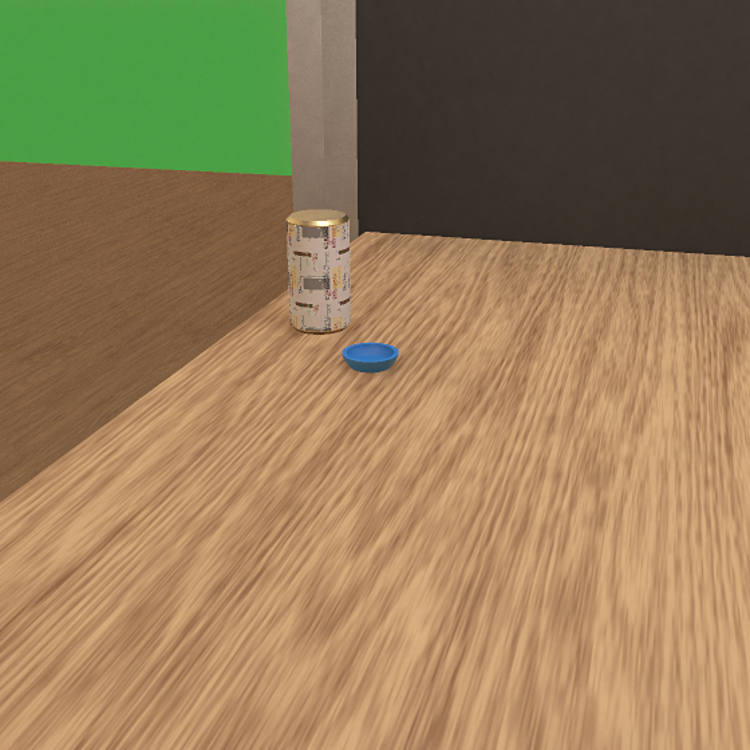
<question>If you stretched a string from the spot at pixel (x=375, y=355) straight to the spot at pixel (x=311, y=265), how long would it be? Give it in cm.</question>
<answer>12.0</answer>
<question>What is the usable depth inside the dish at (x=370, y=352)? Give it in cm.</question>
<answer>1.0</answer>
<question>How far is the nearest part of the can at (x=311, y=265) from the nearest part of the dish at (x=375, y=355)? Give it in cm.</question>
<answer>7.0</answer>
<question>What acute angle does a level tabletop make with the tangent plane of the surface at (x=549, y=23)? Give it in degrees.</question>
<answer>90</answer>
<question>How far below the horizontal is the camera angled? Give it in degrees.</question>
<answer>22</answer>
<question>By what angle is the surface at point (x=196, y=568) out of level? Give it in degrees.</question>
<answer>0</answer>
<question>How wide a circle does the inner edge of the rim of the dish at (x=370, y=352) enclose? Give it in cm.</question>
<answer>4.6</answer>
